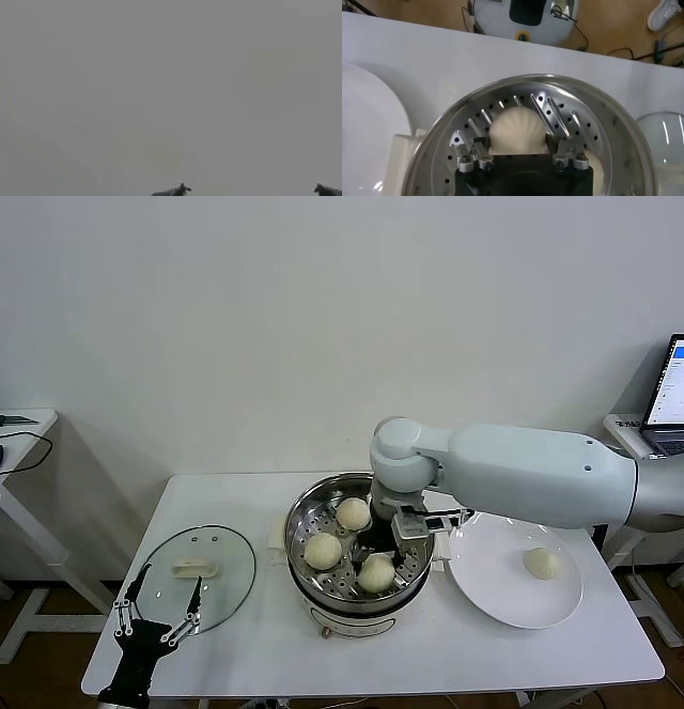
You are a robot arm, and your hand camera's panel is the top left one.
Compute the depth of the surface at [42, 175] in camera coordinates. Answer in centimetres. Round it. 57 centimetres
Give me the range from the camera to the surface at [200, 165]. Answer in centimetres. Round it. 56 centimetres
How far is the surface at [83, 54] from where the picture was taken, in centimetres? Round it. 57 centimetres
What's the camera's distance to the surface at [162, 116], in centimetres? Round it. 57 centimetres
